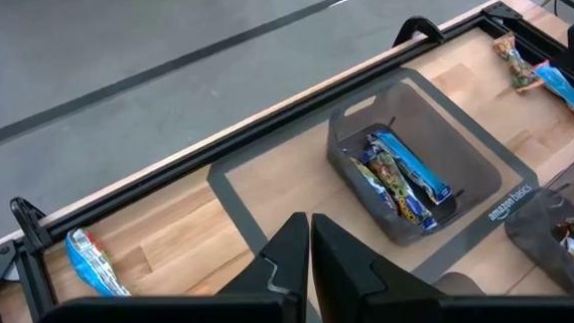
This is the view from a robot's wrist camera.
**Out of the spot at (201, 15) and the blue bar at (91, 263), which one is the farther away?**
The spot at (201, 15).

**is the spot at (314, 199) more distant from the lens than the spot at (468, 23)**
No.

**Need depth of the spot at (64, 200) from the camera. Report lengths in centimeters.**
~129.2 cm.

